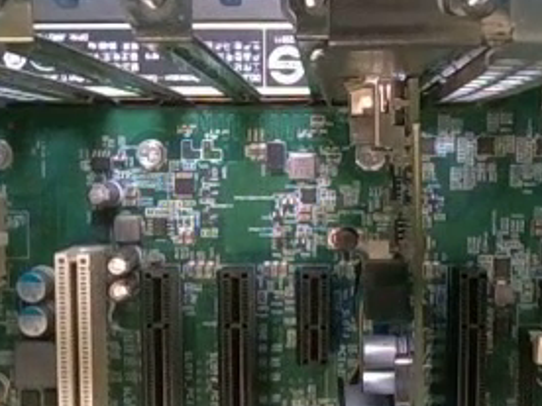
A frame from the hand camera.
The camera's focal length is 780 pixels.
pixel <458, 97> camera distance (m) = 0.165
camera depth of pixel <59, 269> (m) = 0.200
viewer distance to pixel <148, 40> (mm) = 102
